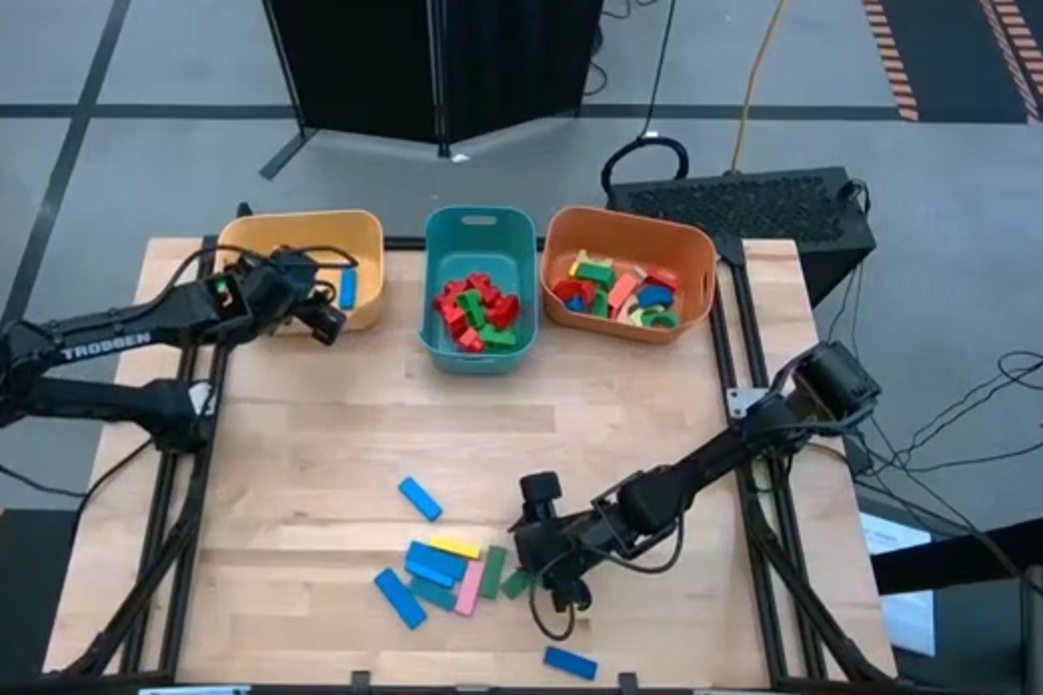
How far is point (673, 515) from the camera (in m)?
0.73
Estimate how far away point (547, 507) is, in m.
0.89
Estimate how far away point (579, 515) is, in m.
0.83
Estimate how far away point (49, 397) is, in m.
0.76
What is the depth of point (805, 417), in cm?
76.7
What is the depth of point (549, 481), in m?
0.90
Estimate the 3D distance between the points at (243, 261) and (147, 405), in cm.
23.9
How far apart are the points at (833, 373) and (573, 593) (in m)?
0.43
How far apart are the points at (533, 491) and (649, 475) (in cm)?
18.8
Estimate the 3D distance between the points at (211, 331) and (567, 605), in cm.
57.0
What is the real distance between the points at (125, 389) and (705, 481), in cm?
74.9
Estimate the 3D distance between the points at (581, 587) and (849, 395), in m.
0.42
